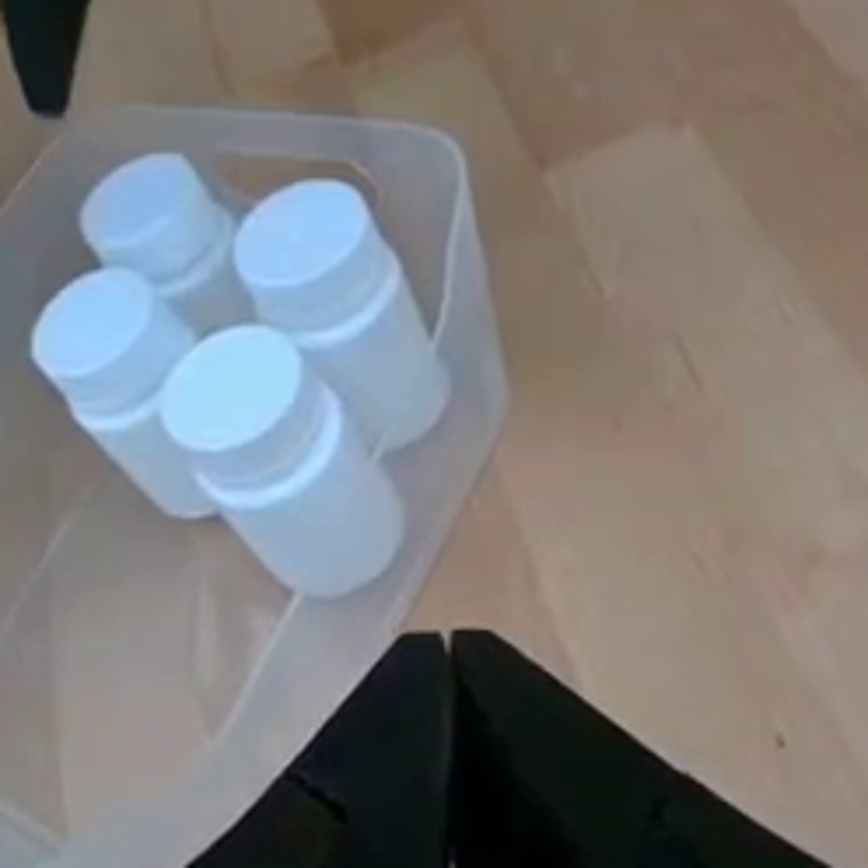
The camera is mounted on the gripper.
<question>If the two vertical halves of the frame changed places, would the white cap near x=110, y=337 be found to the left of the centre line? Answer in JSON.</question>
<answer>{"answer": "no"}</answer>
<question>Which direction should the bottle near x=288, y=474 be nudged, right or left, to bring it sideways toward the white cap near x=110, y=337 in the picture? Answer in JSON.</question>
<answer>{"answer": "left"}</answer>
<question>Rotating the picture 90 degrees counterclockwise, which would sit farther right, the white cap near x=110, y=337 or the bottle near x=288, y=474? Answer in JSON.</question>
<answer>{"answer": "the bottle"}</answer>
